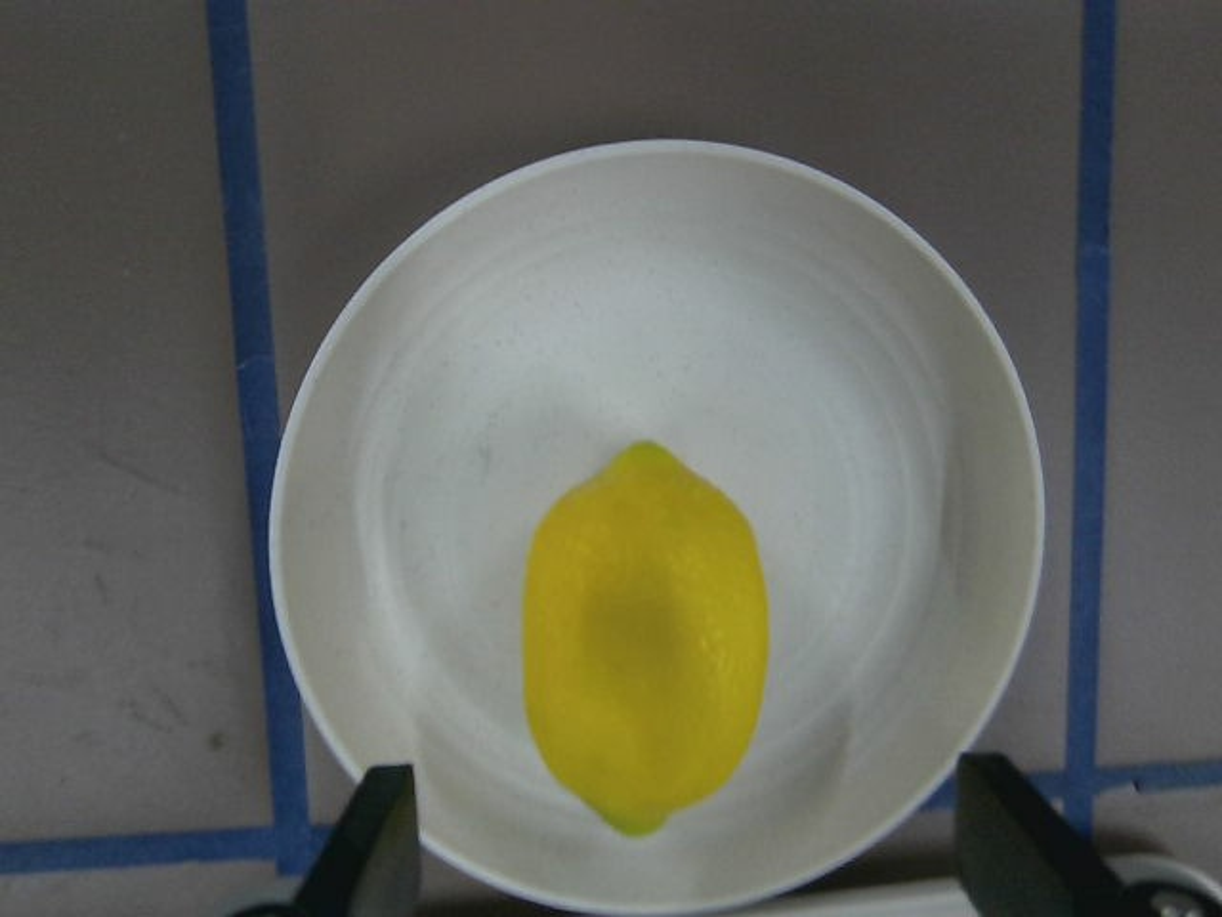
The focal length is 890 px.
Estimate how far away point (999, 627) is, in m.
0.24
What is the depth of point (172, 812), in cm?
24.9
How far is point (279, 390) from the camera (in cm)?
23.6
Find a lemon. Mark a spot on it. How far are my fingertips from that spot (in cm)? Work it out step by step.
Where the fingertips would meet: pixel (680, 778), depth: about 16.0 cm
Lemon: pixel (646, 642), depth: about 18.9 cm
Forward = object depth - fingertip depth = 18.9 - 16.0 = 2.9 cm
Right of the fingertips: about -0.5 cm
Down from the fingertips: about -1.8 cm
Straight-line distance = sqrt(forward^2 + right^2 + down^2) = sqrt(2.9^2 + (-0.5)^2 + (-1.8)^2) = 3.4 cm
